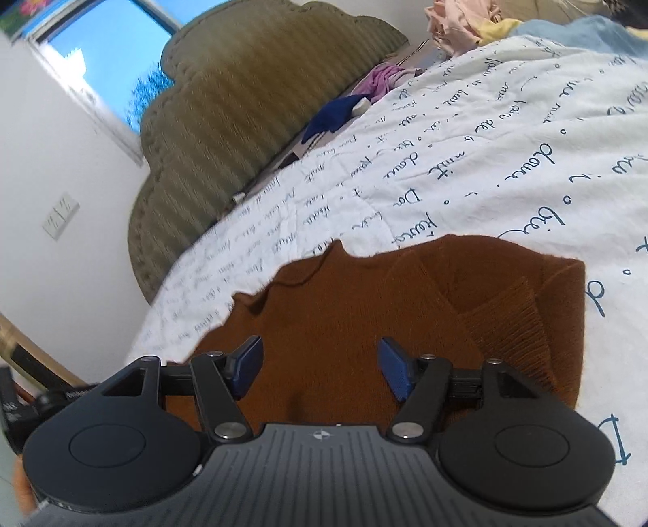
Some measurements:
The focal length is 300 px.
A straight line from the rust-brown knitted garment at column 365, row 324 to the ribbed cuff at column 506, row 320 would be 10 cm long.
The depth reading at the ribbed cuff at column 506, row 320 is 12 cm.
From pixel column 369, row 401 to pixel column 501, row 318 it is 8 cm.
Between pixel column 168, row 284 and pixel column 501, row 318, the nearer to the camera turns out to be pixel column 501, row 318.
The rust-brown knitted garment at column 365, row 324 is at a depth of 21 cm.
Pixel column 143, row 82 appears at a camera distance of 96 cm.
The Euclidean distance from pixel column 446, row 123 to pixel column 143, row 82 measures 129 cm.
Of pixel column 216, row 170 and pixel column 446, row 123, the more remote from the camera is pixel column 216, row 170.
